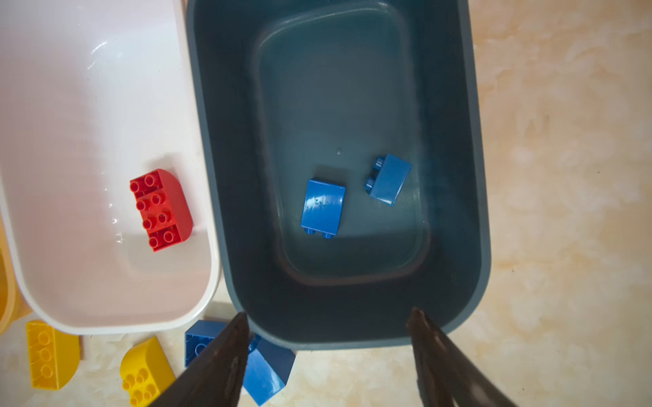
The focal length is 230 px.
Q1. As a shutter curtain closes across the frame starting from the right, which is hidden last, the small blue brick at (383, 185) or the bigger blue brick at (270, 359)? Return JSON.
A1. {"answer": "the bigger blue brick"}

Q2. If a detector's box for the bigger blue brick at (270, 359) landed squarely on the small blue brick at (383, 185), is the box displaced to the right or left of where it belongs? Return JSON.
A2. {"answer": "right"}

